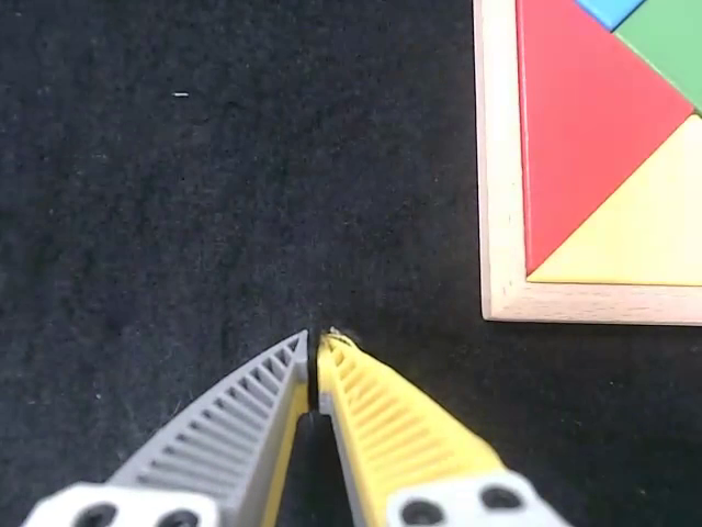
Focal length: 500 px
Operator: distance the spot at pixel (650, 161) and the spot at pixel (686, 329)
Give it in inches. Digits only.
Robot: 1.9
Operator: Based on this photo, what's the distance between the spot at pixel (137, 167) and the spot at pixel (635, 113) (inches)? Digits only.
Robot: 5.7
Operator: How far is the spot at pixel (546, 228) from me, looking through this camera (inches)? Digits only.
Robot: 5.4
Operator: Estimate the real-world distance between the spot at pixel (475, 164) and the spot at pixel (201, 239). Give it in inches. Digits only.
Robot: 3.2
Operator: Please tell me the depth of the spot at pixel (475, 164) as seen from the camera. Give it in inches. Digits only.
Robot: 5.7
